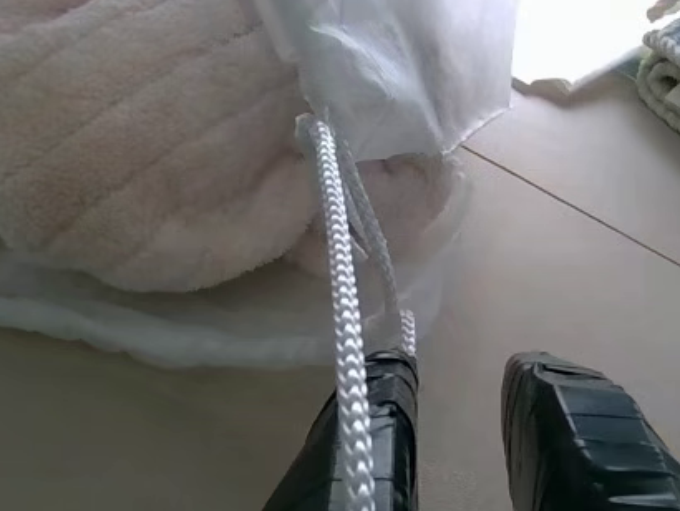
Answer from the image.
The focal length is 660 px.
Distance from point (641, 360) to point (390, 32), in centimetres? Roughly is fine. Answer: Approximately 12 cm.
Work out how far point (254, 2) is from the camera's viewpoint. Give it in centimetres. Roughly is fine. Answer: Close to 12 cm.
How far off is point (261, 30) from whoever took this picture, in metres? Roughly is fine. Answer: Maybe 0.13 m.
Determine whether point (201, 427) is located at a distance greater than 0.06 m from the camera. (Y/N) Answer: Y
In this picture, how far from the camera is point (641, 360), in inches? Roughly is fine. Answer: Point (641, 360) sits about 7 in away.
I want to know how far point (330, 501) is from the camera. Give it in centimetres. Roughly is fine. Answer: 6 cm from the camera.
